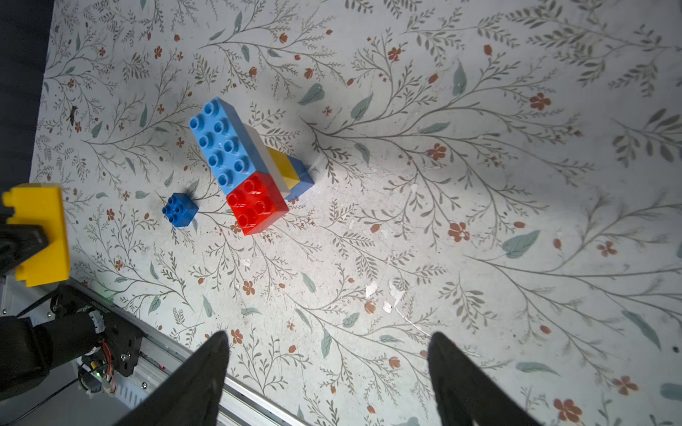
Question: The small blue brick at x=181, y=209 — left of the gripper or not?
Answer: yes

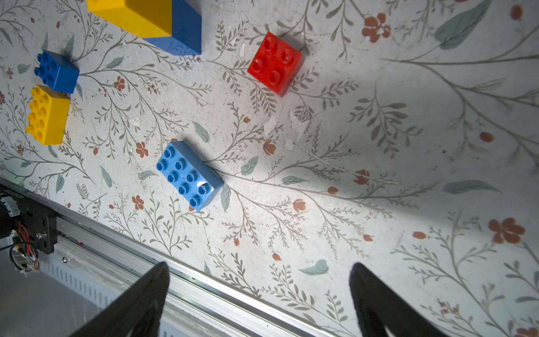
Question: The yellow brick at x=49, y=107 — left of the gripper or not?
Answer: yes

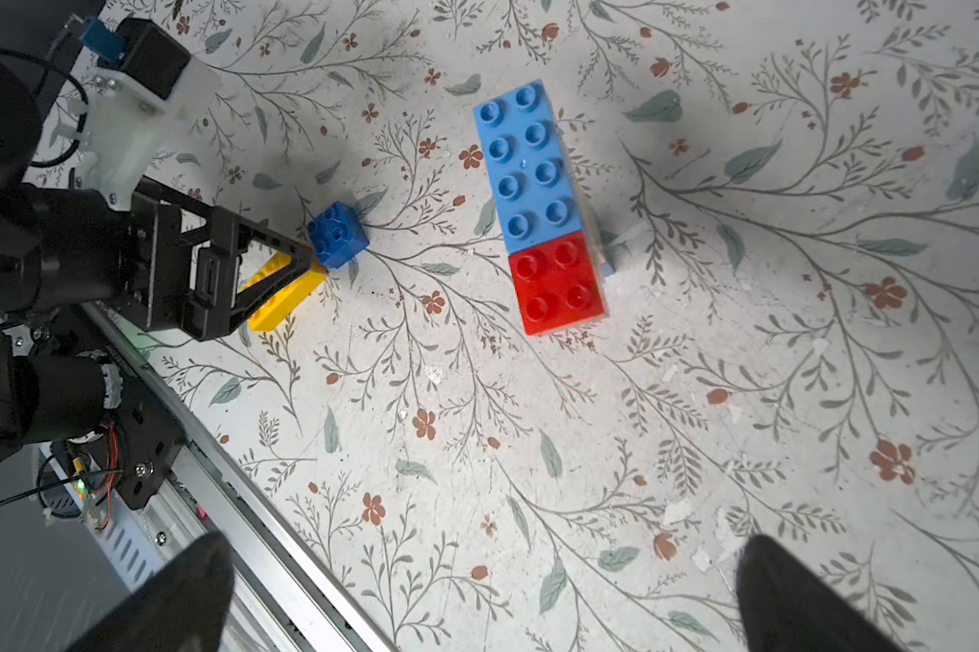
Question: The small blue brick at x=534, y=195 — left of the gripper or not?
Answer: no

